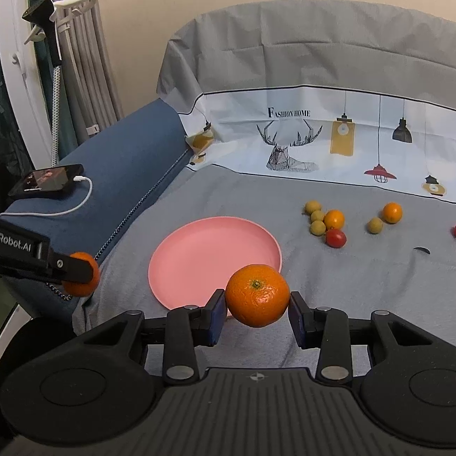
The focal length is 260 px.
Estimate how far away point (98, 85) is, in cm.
77.3
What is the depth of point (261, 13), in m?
0.515
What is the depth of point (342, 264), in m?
0.386
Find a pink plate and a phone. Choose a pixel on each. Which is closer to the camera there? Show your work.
Pink plate: at (195, 262), depth ≈ 40.2 cm
Phone: at (49, 182), depth ≈ 31.7 cm
Depths: 31.7 < 40.2
Closer to the camera: phone
